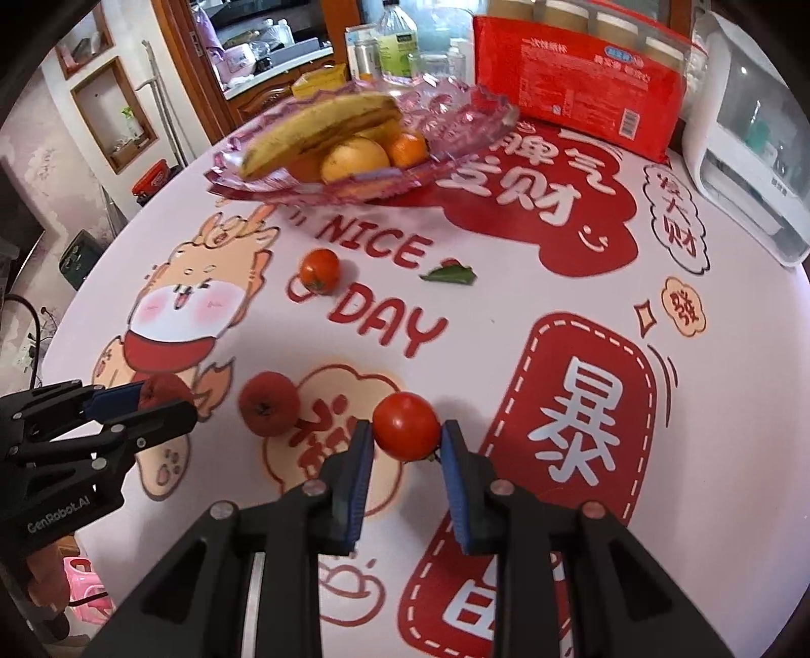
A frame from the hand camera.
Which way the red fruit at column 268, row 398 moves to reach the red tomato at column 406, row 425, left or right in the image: right.
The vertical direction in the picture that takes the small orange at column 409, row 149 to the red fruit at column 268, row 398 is down.
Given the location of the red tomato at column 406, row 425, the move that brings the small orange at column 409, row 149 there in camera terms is 0.00 metres left, 0.19 metres down and 0.11 metres back.
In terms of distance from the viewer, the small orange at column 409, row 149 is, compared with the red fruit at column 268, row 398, farther.
